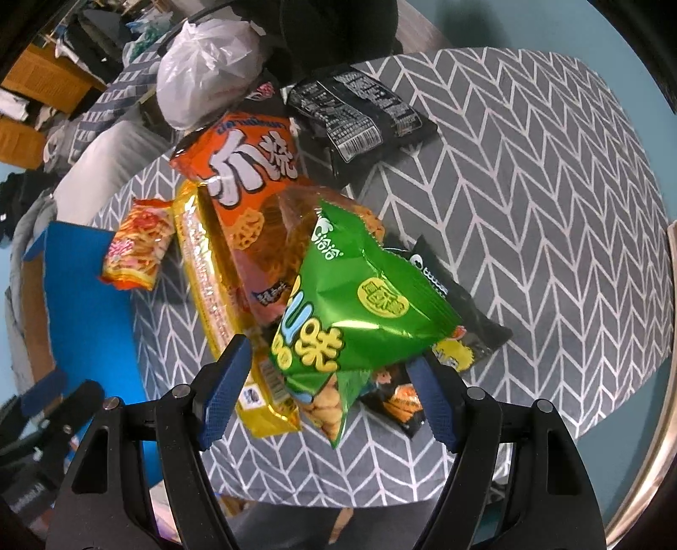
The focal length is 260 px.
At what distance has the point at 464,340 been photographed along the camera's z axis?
0.131 metres

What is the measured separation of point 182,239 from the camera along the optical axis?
178 millimetres

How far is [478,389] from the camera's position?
0.069 meters

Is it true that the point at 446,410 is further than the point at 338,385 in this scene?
No

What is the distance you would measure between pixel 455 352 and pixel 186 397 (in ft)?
0.436

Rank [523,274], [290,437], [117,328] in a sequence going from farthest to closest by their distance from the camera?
[117,328]
[290,437]
[523,274]

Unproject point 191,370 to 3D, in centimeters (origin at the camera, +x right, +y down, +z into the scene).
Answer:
(-12.7, 9.0, 20.8)

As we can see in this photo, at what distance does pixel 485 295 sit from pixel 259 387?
0.539 feet

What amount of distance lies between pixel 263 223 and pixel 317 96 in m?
0.113

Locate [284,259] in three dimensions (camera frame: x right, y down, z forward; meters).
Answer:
(-0.022, -0.008, 0.132)

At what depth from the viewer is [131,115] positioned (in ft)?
2.890

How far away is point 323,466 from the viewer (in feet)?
0.576

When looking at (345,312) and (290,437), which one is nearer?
(345,312)

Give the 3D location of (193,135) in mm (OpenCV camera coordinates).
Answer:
(-95, -98, 148)

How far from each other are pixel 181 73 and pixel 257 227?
0.490 meters

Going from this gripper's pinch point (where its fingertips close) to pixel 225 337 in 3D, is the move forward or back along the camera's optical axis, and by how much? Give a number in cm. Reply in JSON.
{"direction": "forward", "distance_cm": 3.4}

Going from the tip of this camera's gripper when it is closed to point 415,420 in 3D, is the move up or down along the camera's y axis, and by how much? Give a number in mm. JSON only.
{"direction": "down", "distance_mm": 61}

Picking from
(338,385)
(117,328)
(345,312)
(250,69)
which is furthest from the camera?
(250,69)

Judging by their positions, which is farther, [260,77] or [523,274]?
[260,77]

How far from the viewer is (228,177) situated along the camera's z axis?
119 mm

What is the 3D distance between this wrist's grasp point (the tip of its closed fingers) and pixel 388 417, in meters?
0.081

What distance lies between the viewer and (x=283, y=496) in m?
0.182

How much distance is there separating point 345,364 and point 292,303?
0.035 meters

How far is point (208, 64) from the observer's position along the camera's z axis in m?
0.342

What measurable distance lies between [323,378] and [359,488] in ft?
0.497

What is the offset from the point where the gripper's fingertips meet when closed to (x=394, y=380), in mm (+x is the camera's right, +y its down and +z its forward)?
(38, 26, 13)
